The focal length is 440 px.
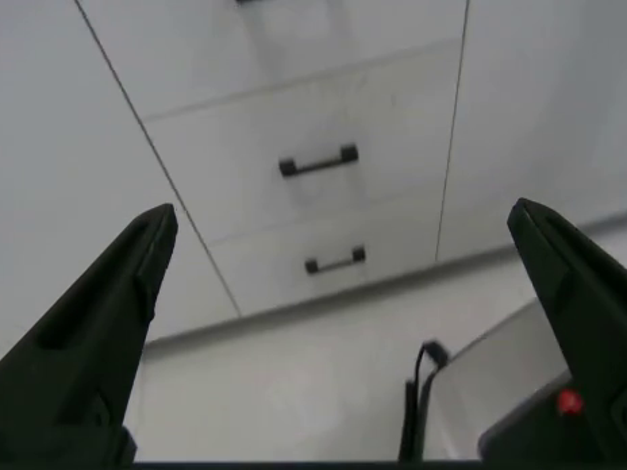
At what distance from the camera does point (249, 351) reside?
85.1 centimetres

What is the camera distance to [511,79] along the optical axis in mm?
552

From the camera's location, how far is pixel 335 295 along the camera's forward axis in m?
0.895

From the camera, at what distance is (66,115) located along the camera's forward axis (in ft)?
1.513

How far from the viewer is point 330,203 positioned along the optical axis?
0.635 m

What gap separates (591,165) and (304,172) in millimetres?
498

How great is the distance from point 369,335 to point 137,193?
0.501 m

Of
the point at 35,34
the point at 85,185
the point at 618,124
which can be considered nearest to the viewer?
the point at 35,34

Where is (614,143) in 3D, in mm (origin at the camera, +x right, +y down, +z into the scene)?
(481, -146, 700)

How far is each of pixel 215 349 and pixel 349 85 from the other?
580 millimetres

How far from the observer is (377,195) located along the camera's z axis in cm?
64.5

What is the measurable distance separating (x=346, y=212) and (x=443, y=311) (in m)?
0.335

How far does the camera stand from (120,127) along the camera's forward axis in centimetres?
48.5

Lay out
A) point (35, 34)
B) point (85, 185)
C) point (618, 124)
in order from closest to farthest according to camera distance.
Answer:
point (35, 34) → point (85, 185) → point (618, 124)

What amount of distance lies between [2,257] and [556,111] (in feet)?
2.542

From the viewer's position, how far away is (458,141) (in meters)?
0.606

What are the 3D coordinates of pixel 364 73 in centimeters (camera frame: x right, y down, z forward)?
(5.8, -18.1, 50.1)

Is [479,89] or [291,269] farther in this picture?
[291,269]

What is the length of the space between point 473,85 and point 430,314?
1.500 ft

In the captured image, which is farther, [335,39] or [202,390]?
[202,390]

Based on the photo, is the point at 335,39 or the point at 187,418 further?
the point at 187,418

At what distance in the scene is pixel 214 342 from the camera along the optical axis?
2.858 ft

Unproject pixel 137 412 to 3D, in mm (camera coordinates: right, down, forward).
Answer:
(-329, 333, 811)
